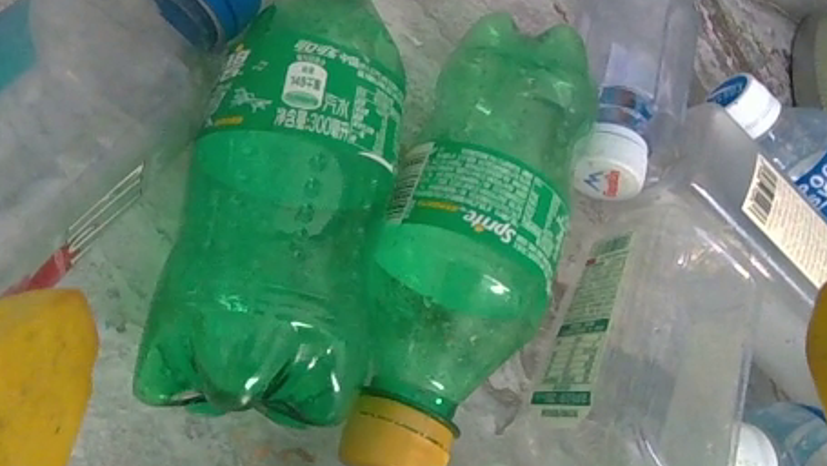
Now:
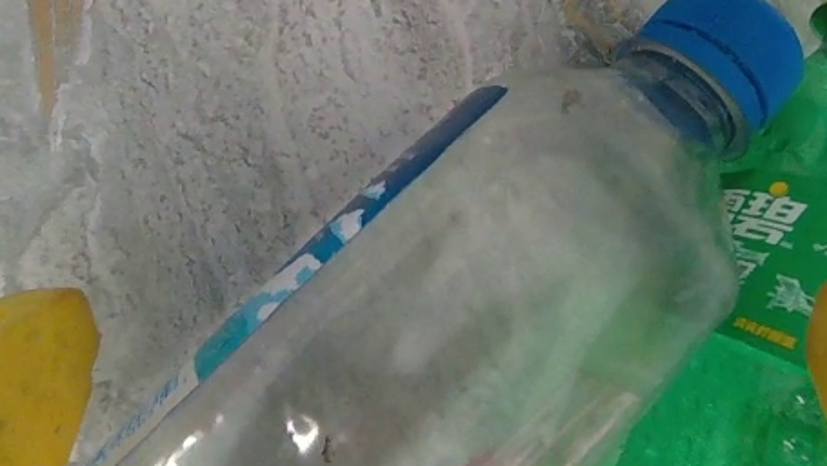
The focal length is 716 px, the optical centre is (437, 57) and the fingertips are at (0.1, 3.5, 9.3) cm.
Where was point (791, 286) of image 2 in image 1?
[241, 92]
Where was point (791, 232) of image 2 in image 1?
[243, 66]
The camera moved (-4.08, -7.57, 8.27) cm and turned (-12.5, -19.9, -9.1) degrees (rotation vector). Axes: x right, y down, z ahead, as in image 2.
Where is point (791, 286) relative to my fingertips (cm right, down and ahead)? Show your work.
Match in image 1: (241, 92)
Lens distortion: small
With the camera's turn undone = (241, 92) rotated by (12.5, 19.9, 9.1) degrees = (503, -76)
Disparity in y = -76 - 286 = -362 px
Pixels from centre = -76 - 57 = -133 px
Depth = (focal length * move down - pixels from centre * move ahead) / disparity = (716 * (-7.57) - (-133) * 8.27) / (-362) = (-5420.12 - (-1099.91)) / (-362) = -4320.21 / (-362) = 11.9 cm
Right of the camera = (x - centre x) * depth / focal length = (791 - 437) * 11.9 / 716 = 5.9 cm
Down from the camera = (y - centre y) * depth / focal length = (286 - 57) * 11.9 / 716 = 3.8 cm
Offset = (right, down, depth) - fingertips = (5.9, 3.8, 11.9) - (0.1, 3.5, 9.3) = (5.8, 0.3, 2.6) cm
Between the fingers? no
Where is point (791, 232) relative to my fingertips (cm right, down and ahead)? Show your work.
Match in image 1: (243, 66)
Lens distortion: small
With the camera's turn undone = (243, 66) rotated by (12.5, 19.9, 9.1) degrees = (508, -102)
Disparity in y = -102 - 232 = -334 px
Pixels from centre = -102 - 57 = -159 px
Depth = (focal length * move down - pixels from centre * move ahead) / disparity = (716 * (-7.57) - (-159) * 8.27) / (-334) = (-5420.12 - (-1314.93)) / (-334) = -4105.19 / (-334) = 12.3 cm
Right of the camera = (x - centre x) * depth / focal length = (791 - 437) * 12.3 / 716 = 6.1 cm
Down from the camera = (y - centre y) * depth / focal length = (232 - 57) * 12.3 / 716 = 3.0 cm
Offset = (right, down, depth) - fingertips = (6.1, 3.0, 12.3) - (0.1, 3.5, 9.3) = (6.0, -0.5, 3.0) cm
Between the fingers? no
